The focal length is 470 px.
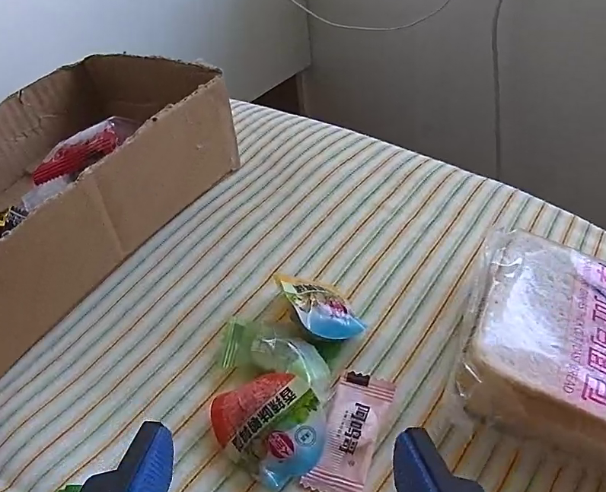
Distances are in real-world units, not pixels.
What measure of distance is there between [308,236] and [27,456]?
0.167 m

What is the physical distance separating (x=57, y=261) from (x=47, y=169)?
0.053m

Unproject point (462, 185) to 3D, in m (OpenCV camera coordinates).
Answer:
(0.091, -0.036, 0.257)

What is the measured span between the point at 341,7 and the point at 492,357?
23.64 inches

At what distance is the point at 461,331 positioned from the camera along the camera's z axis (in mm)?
185

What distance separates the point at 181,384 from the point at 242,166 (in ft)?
0.497

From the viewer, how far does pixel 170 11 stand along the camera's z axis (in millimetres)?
466

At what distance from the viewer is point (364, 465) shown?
0.148 m

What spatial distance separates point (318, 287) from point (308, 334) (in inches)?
0.85

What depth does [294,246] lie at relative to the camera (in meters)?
0.231

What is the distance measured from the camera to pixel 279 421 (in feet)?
0.481

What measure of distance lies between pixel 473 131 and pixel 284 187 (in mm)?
427

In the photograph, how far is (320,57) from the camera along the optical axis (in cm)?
68.7

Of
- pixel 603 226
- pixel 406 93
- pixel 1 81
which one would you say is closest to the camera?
pixel 1 81

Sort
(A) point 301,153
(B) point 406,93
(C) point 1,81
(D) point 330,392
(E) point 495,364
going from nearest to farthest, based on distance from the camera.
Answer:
(E) point 495,364, (D) point 330,392, (A) point 301,153, (C) point 1,81, (B) point 406,93

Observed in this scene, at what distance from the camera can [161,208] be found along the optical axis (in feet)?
0.797

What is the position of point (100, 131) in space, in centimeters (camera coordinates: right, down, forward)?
(-9.4, -5.7, 20.3)

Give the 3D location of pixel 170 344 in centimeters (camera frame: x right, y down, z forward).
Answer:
(-5.8, 4.2, 19.5)

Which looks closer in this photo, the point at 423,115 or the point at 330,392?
the point at 330,392

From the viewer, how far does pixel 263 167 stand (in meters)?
0.285

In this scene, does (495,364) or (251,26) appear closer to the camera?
(495,364)

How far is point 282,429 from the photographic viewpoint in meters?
0.145

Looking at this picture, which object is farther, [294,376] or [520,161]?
[520,161]
